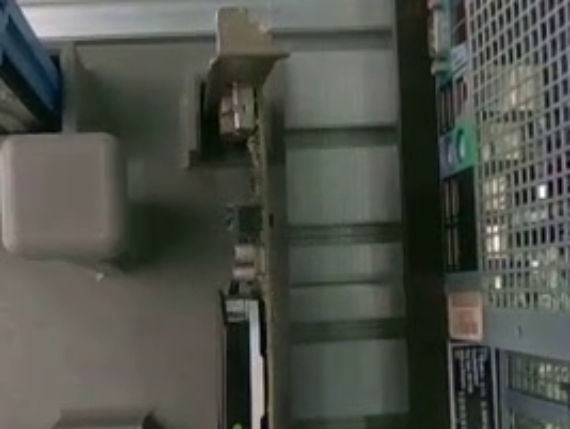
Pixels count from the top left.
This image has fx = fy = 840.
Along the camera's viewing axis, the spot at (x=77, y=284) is 33 cm out.
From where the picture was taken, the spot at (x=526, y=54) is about 26 cm away.
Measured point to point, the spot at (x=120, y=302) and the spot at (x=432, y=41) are 16 cm apart.
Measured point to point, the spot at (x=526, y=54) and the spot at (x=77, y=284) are 19 cm apart.
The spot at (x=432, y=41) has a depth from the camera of 34 cm.
